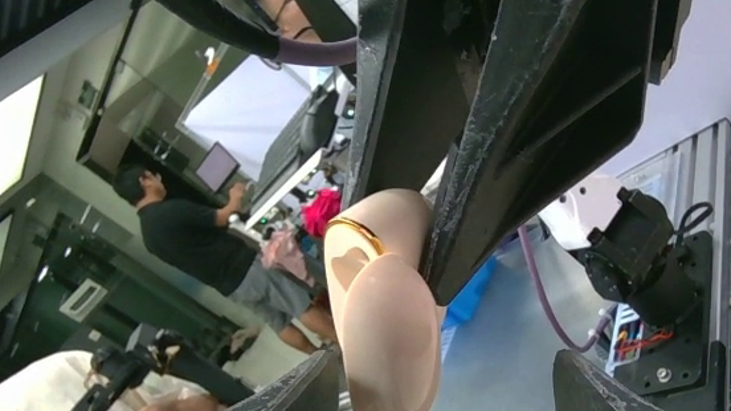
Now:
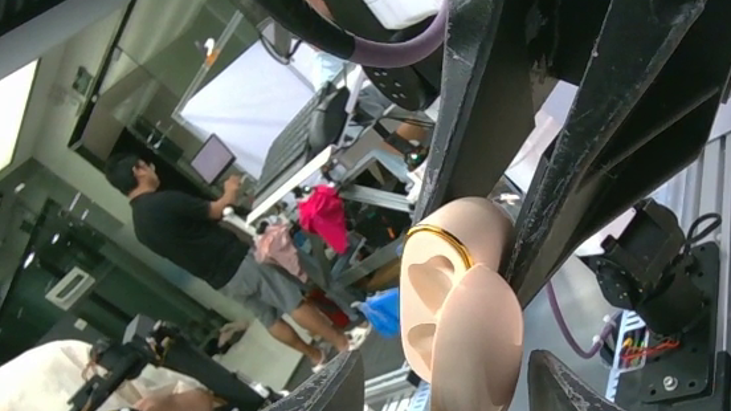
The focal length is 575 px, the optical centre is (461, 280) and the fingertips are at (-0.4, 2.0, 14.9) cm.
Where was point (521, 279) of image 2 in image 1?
[441, 268]
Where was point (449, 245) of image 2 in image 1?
[362, 237]
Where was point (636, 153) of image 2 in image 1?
[558, 137]
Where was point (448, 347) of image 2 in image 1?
[355, 337]
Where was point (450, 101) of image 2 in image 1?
[366, 93]
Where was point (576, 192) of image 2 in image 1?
[494, 179]
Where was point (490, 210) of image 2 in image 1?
[413, 201]
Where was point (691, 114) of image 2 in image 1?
[615, 96]
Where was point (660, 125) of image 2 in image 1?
[580, 107]
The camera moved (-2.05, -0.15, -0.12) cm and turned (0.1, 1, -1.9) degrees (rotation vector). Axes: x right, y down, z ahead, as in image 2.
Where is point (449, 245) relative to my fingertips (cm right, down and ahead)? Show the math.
In image 1: (362, 237)
Lens distortion: small
Without the rotation = (362, 237) rotated by (-0.1, -1, 1.9) degrees = (353, 234)
Parallax in x = 353 - 449 = -96 px
Pixels from centre = 353 - 461 = -108 px
Depth = (focal length * move right - pixels from centre * move ahead) / parallax = (575 * (-2.05) - (-108) * (-0.12)) / (-96) = (-1178.75 - 12.96) / (-96) = -1191.71 / (-96) = 12.4 cm
Right of the camera = (x - centre x) * depth / focal length = (449 - 461) * 12.4 / 575 = -0.3 cm
Down from the camera = (y - centre y) * depth / focal length = (245 - 280) * 12.4 / 575 = -0.8 cm
Offset = (right, down, depth) - fingertips = (-0.3, -0.8, 12.4) - (-0.4, 2.0, 14.9) = (0.1, -2.8, -2.5) cm
Is that point where the fingertips would close? no
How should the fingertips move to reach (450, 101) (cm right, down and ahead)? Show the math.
In image 1: (366, 93)
Lens distortion: small
Without the rotation = (366, 93) rotated by (-0.1, -1, 1.9) degrees = (362, 90)
Parallax in x = 362 - 450 = -88 px
Pixels from centre = 362 - 461 = -99 px
Depth = (focal length * move right - pixels from centre * move ahead) / parallax = (575 * (-2.05) - (-99) * (-0.12)) / (-88) = (-1178.75 - 11.88) / (-88) = -1190.63 / (-88) = 13.5 cm
Right of the camera = (x - centre x) * depth / focal length = (450 - 461) * 13.5 / 575 = -0.3 cm
Down from the camera = (y - centre y) * depth / focal length = (101 - 280) * 13.5 / 575 = -4.2 cm
Offset = (right, down, depth) - fingertips = (-0.3, -4.2, 13.5) - (-0.4, 2.0, 14.9) = (0.1, -6.2, -1.4) cm
Is that point where the fingertips would close? no
